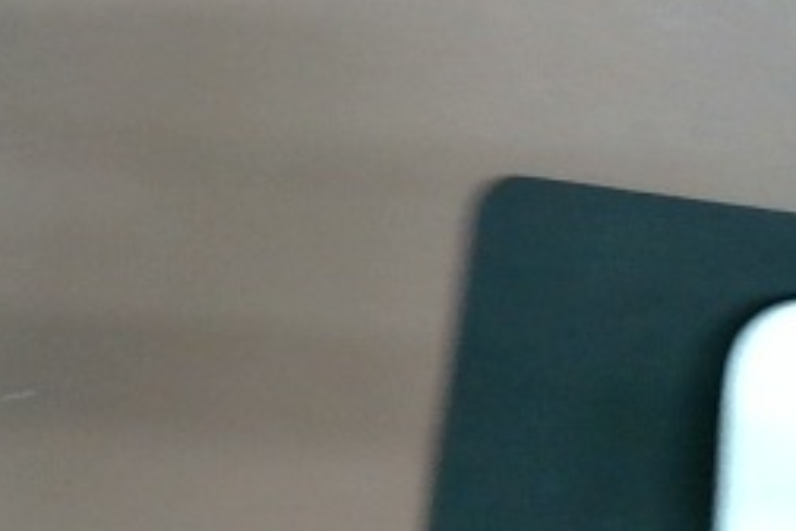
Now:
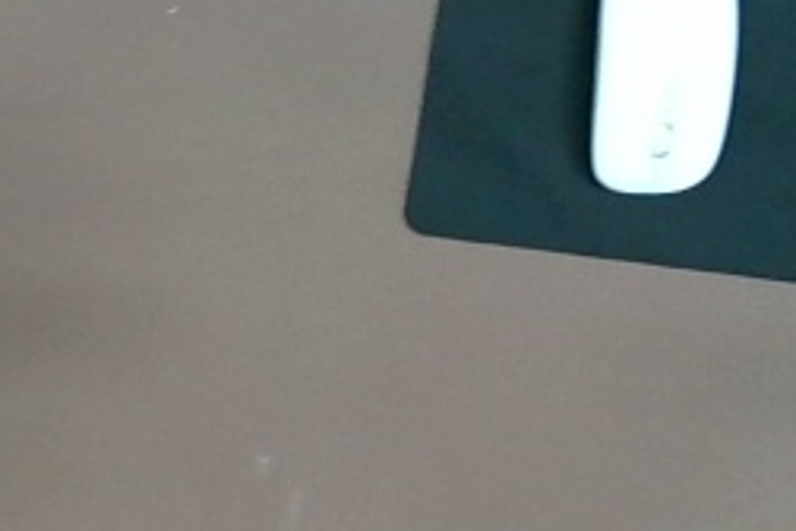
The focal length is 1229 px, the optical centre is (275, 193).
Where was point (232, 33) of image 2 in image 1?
[108, 431]
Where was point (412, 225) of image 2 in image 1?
out of view
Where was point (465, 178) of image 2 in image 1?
out of view
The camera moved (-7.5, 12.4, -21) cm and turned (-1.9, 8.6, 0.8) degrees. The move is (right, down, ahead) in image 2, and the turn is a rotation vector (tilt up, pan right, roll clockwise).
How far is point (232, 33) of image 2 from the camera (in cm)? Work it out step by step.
Match in image 1: (108, 431)
Lens distortion: small
Without the rotation = (108, 431) rotated by (1.9, -8.6, -0.8) degrees = (-80, 400)
Parallax in y = 400 − 33 = 367 px
Pixels from centre = 400 − 193 = 207 px
Depth = (focal length × move down − pixels from centre × move ahead) ÷ parallax = (1229 × 12.4 − 207 × (-21)) ÷ 367 = (15239.6 − (-4347)) ÷ 367 = 19586.6 ÷ 367 = 53.4 cm
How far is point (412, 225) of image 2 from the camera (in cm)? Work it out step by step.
Match in image 1: out of view, so can't triangulate
Estimated depth ≈ 55.6 cm
